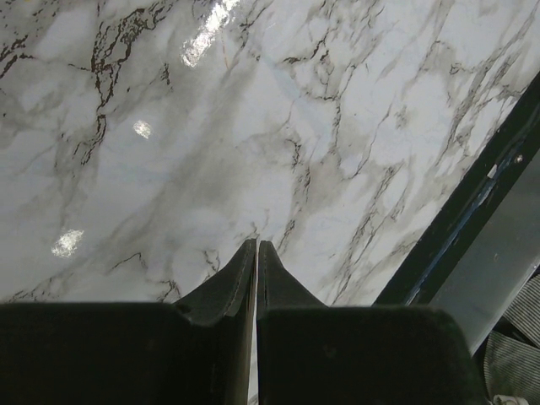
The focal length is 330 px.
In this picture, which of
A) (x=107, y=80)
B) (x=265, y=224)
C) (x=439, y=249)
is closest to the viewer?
(x=107, y=80)

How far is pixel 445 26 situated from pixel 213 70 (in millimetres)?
172

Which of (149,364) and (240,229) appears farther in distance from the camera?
(240,229)

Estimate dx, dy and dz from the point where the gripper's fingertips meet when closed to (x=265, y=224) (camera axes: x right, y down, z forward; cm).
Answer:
(0.2, -0.8, 5.1)

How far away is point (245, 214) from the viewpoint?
0.616 ft

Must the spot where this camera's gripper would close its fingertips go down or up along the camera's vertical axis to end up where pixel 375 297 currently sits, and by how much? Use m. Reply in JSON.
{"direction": "down", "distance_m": 0.072}

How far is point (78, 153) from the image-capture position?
127mm

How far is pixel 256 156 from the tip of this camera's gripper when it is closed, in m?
0.053

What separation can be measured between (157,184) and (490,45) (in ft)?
0.906

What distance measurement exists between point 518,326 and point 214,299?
3.869ft

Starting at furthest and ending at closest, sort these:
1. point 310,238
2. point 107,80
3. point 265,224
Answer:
point 310,238, point 265,224, point 107,80

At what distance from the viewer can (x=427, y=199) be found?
0.305 metres

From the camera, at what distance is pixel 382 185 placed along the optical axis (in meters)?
0.254

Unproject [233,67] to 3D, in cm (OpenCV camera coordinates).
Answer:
(-1.8, -6.2, 14.8)

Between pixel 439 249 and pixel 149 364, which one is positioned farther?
pixel 439 249

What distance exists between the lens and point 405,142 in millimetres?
248

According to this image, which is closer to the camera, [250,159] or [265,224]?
[250,159]

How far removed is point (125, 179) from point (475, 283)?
0.536 metres

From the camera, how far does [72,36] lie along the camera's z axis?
0.365 feet

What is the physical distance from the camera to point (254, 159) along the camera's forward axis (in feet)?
0.576

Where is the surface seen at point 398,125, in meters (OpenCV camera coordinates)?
(0.090, -0.058, 0.234)

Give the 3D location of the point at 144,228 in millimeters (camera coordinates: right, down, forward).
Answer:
(-60, 10, 156)

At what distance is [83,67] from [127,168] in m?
0.041

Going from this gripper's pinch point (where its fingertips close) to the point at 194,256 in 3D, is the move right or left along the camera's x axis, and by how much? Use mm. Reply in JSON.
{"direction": "left", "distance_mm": 36}

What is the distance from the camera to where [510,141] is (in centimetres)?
36.1

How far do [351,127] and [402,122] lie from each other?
5.2 cm

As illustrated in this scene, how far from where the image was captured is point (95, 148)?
130 millimetres
